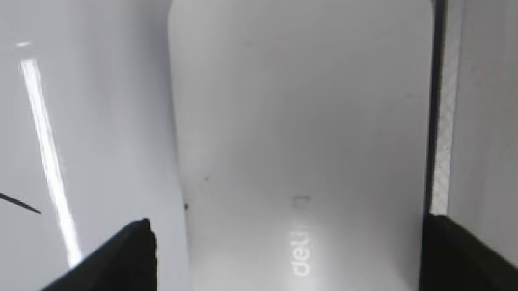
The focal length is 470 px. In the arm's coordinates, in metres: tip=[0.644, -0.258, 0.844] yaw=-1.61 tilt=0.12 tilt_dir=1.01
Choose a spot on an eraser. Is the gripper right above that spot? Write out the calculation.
Eraser: pixel (303, 178)
Going straight down, the gripper lands at: (294, 194)
Error right in the image ≈ 0.004 m
Error up in the image ≈ 0.019 m
Image right, in the arm's axes = (cos(yaw), sin(yaw)) = (cos(-1.61), sin(-1.61)) = (-0.039, -0.999)
Image up, in the arm's axes = (-sin(yaw), cos(yaw)) = (0.999, -0.039)
Move = error right · image right + error up · image up = 0.004 · (-0.039, -0.999) + 0.019 · (0.999, -0.039) = (0.019, -0.005) m
New position = tip + move = (0.644, -0.258) + (0.019, -0.005) = (0.663, -0.263) m
Distance to move = √(0.019² + (-0.005)²) = 0.01965 m
Lined up (within 0.02 m)? 0.01965 < 0.02, so yes
